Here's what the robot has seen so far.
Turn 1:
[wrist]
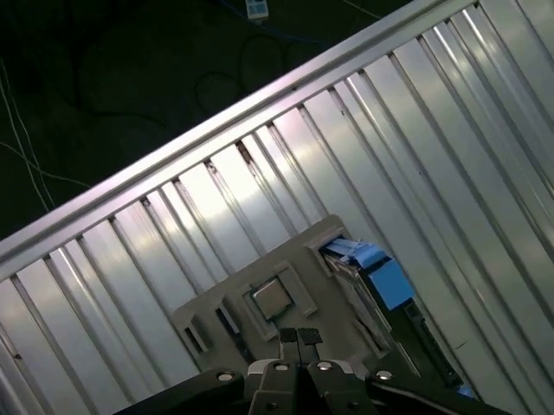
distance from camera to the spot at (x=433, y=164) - 386 mm
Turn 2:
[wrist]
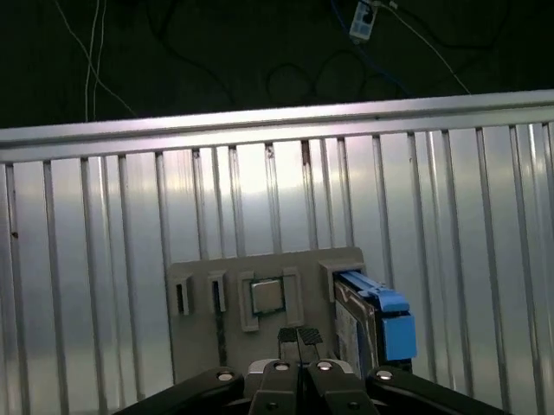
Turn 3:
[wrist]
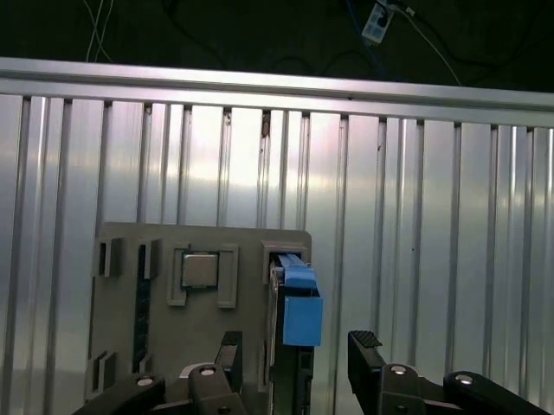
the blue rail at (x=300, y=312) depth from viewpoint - 185 mm
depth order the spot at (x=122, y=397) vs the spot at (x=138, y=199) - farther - The spot at (x=138, y=199)
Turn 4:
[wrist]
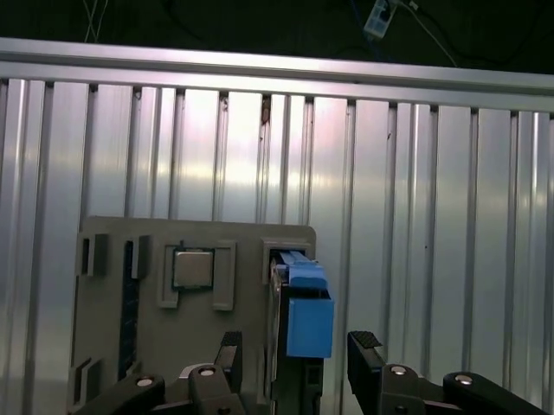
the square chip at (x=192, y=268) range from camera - 295 mm
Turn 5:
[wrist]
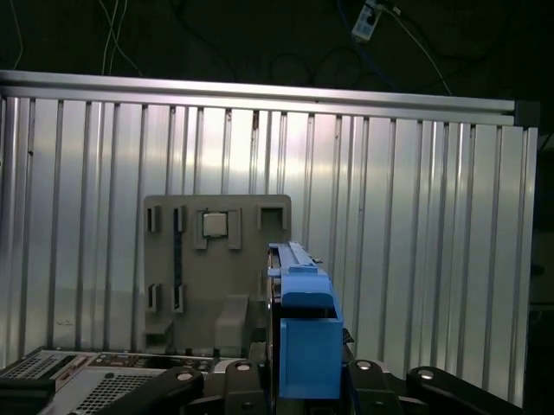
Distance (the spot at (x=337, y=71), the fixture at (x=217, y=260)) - 1095 mm
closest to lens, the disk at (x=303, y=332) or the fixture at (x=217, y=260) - The disk
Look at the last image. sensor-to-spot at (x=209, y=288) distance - 486 mm
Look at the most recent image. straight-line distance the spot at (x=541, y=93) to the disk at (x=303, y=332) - 1730 mm
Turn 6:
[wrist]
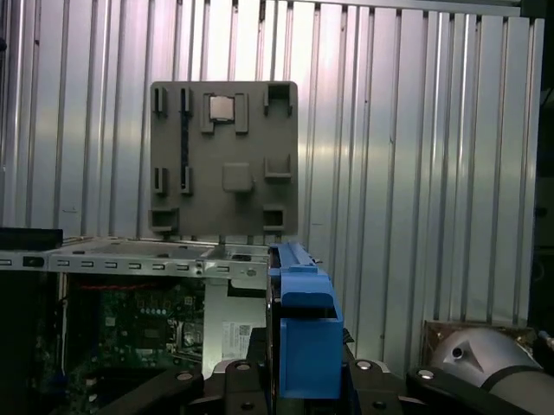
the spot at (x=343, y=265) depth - 500 mm
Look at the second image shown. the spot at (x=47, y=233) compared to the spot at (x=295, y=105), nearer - The spot at (x=47, y=233)
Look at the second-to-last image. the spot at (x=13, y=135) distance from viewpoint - 487 mm
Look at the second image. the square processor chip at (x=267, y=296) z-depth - 355 mm
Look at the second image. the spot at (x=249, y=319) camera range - 353 mm
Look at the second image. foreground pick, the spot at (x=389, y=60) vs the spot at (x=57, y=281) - The spot at (x=57, y=281)
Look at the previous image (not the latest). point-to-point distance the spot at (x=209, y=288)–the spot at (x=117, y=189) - 195 mm
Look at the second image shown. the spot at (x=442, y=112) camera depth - 390 mm
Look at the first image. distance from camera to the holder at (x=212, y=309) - 341 mm
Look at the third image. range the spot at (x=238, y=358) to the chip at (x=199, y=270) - 198 mm
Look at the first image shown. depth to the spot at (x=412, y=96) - 390 mm
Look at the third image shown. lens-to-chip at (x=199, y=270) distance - 325 mm
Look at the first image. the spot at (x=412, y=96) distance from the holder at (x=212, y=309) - 321 mm
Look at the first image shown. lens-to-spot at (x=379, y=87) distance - 387 mm
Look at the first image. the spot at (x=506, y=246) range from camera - 388 mm
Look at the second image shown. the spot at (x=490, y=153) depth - 389 mm
